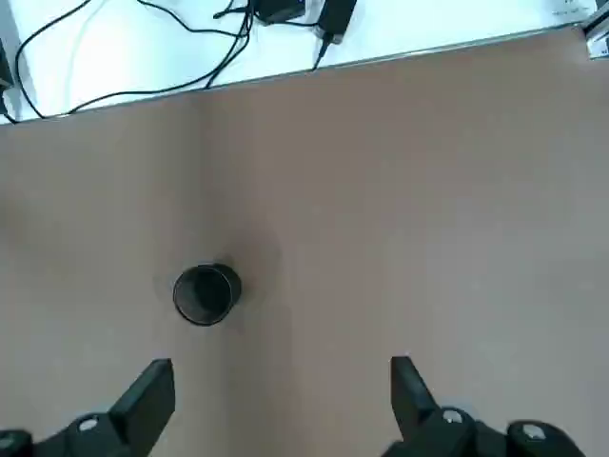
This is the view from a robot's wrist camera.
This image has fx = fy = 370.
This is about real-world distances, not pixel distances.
### how far point (x=162, y=219) from point (x=442, y=244)
19.3 inches

### what is distance between point (x=335, y=165) and point (x=156, y=126)
12.7 inches

### Compute the depth of point (x=335, y=165) in camera coordinates.
25.4 inches

### Estimate how far from the lens point (x=442, y=244) is.
25.2 inches

### please estimate depth for point (x=576, y=270)
25.1 inches

### Estimate the true distance between point (x=31, y=45) and point (x=576, y=270).
41.2 inches

